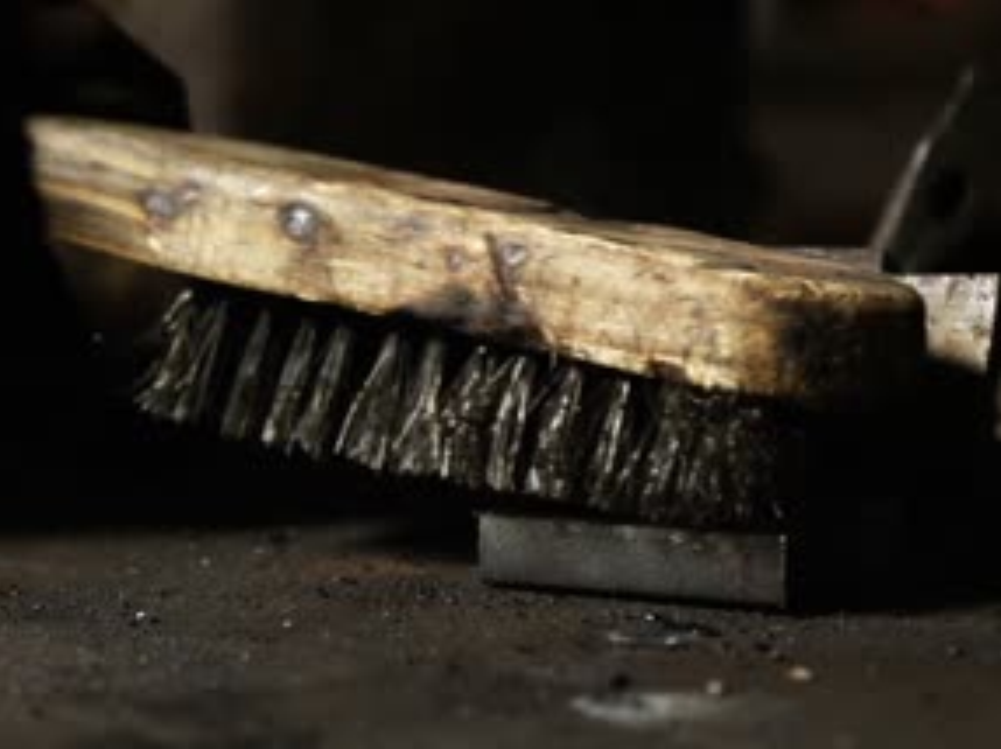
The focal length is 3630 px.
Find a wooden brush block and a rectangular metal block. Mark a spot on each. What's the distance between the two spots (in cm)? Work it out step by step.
Wooden brush block: at (481, 260), depth ≈ 74.8 cm
Rectangular metal block: at (635, 561), depth ≈ 75.4 cm
Offset across the image ≈ 7.0 cm
Depth offset = 75.4 − 74.8 = 0.6 cm
Total distance = √(offset across the image² + depth offset²) = √(7.0² + 0.6²) = 7.0 cm
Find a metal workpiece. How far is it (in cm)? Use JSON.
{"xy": [810, 540], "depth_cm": 74.9}
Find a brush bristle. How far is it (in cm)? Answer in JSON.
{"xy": [467, 414], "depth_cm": 75.7}
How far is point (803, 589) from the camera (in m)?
0.750
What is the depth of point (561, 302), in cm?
73.9
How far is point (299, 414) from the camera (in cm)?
78.3
